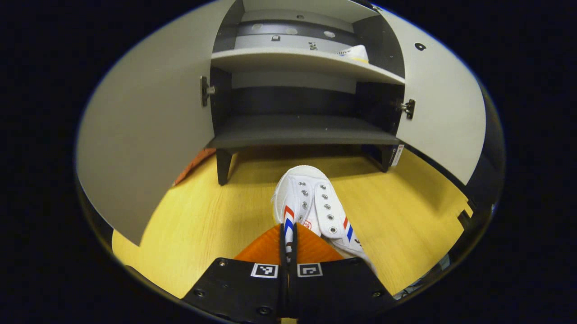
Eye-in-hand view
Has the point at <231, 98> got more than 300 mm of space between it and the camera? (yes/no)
Yes

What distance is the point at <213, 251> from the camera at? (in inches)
6.2

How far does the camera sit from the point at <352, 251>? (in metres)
0.102

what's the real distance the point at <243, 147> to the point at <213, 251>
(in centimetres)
21.2

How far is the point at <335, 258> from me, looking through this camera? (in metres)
0.074

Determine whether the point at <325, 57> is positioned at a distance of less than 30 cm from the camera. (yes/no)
Yes

